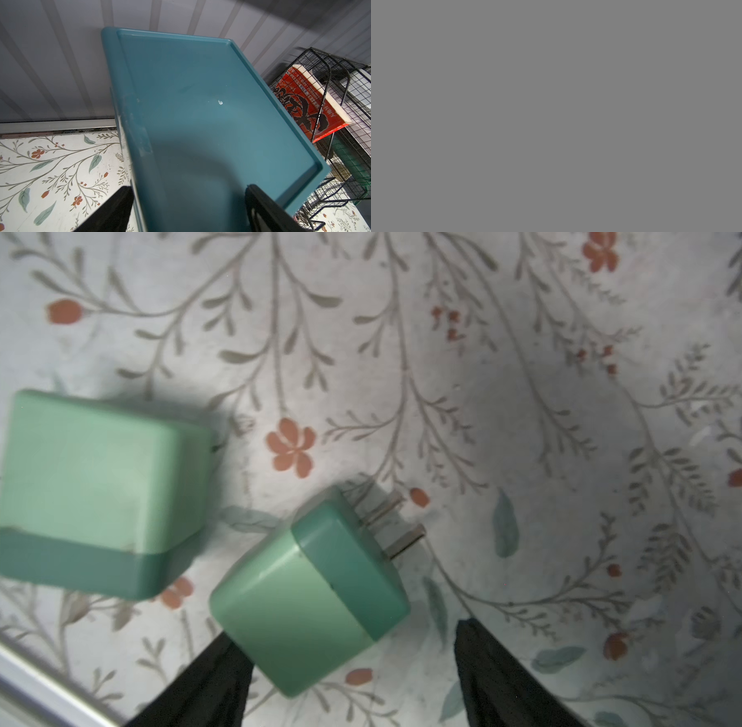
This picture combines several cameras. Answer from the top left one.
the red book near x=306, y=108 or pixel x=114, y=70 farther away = the red book near x=306, y=108
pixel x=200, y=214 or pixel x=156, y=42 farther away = pixel x=156, y=42
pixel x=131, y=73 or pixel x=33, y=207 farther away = pixel x=33, y=207
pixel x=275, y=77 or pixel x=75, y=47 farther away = pixel x=275, y=77
